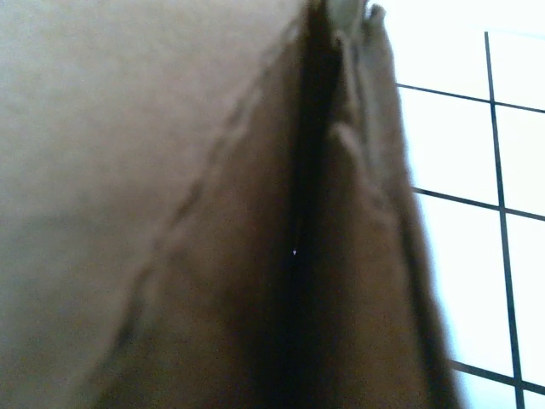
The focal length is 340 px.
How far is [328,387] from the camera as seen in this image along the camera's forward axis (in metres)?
0.06

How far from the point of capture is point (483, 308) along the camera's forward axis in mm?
177

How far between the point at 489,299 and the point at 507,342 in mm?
22

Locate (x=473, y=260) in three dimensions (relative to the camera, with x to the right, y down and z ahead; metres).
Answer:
(0.115, 0.030, 0.191)

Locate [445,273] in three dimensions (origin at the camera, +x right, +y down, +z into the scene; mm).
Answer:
(97, 37, 187)

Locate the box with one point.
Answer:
[171,213]

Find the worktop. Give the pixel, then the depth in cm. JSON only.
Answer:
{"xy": [460, 145], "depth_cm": 23.5}

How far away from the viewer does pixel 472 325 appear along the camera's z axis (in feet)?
0.56

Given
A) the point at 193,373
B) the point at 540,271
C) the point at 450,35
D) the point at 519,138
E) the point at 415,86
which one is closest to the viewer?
the point at 193,373

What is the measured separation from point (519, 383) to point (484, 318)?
0.101 feet

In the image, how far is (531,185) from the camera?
0.715 ft

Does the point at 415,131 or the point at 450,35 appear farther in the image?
the point at 450,35

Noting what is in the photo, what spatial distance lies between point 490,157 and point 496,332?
4.76 inches

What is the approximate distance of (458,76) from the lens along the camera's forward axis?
274mm

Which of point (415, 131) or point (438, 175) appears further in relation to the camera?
point (415, 131)

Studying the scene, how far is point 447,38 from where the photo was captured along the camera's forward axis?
0.984 ft

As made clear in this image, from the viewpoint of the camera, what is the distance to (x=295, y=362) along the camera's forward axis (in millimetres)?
64

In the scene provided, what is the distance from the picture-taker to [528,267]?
18.9cm

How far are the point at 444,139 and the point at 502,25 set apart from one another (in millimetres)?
171
